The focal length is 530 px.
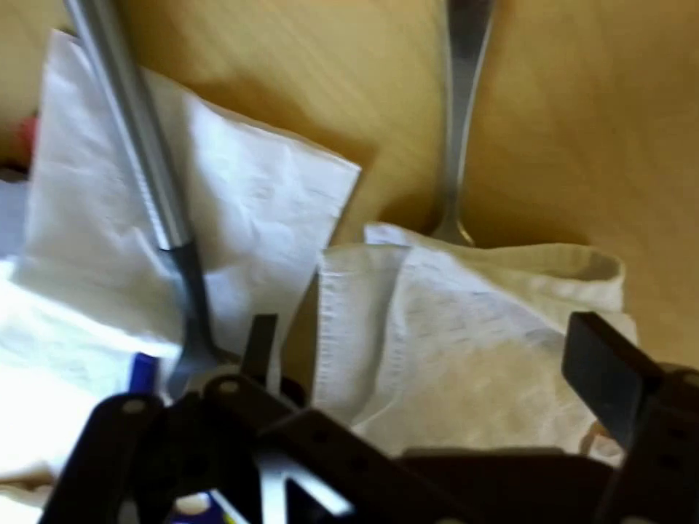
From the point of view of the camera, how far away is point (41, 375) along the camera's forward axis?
39.3 centimetres

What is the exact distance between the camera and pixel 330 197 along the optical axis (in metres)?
0.287

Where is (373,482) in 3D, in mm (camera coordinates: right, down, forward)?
(4, 33, 80)

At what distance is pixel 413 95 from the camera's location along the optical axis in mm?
251

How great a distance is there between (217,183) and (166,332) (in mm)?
104

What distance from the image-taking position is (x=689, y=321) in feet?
0.970

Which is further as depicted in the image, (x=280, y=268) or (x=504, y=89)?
(x=280, y=268)

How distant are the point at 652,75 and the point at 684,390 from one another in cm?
16.7

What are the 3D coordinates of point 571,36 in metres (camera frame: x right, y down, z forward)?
(0.091, -0.093, 0.225)

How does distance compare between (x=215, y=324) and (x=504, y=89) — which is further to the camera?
(x=215, y=324)

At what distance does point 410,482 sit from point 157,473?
0.185 ft

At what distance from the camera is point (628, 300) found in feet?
0.961

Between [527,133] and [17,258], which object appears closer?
[527,133]

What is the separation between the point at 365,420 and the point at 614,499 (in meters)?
0.244

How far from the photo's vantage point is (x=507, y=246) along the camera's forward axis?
28.5cm

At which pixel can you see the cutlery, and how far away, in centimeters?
[460,124], 25.9 centimeters

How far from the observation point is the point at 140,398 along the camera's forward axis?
0.106 m

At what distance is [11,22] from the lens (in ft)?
0.848
